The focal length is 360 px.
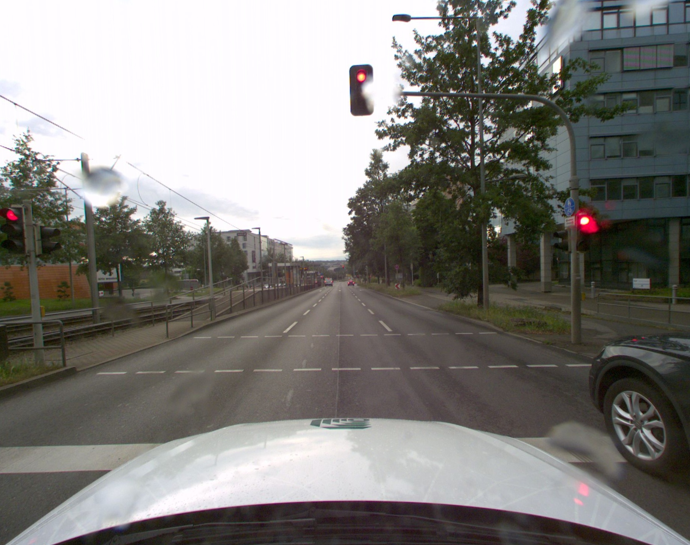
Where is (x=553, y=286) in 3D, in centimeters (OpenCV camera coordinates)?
(2309, 154, 4065)

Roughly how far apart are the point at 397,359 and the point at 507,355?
7.59 ft

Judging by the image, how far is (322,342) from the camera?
30.1 ft

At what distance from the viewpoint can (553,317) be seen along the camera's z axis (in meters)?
13.0

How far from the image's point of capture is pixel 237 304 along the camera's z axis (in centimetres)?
1870

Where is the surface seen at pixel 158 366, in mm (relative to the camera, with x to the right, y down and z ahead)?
(-3504, 1752, 6640)

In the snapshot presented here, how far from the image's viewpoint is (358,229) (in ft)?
147

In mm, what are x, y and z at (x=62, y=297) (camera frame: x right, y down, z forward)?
(-36031, 3118, 44935)

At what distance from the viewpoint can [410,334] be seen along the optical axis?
1029 cm

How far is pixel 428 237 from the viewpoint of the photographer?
165 ft

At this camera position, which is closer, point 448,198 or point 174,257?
point 448,198

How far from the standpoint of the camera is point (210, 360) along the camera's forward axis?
720 centimetres

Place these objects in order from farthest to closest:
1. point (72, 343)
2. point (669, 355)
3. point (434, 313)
point (434, 313) > point (72, 343) > point (669, 355)

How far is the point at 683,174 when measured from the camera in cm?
2954

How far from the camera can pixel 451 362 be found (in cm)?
683

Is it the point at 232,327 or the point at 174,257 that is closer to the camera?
the point at 232,327

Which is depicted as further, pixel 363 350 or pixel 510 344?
pixel 510 344

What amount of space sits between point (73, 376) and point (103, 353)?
2342 millimetres

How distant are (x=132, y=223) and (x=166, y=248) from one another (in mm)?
8180

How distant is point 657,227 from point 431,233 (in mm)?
22991

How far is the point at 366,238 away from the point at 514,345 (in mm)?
36279

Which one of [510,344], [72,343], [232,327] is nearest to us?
[510,344]

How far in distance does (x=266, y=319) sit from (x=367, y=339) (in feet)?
21.6
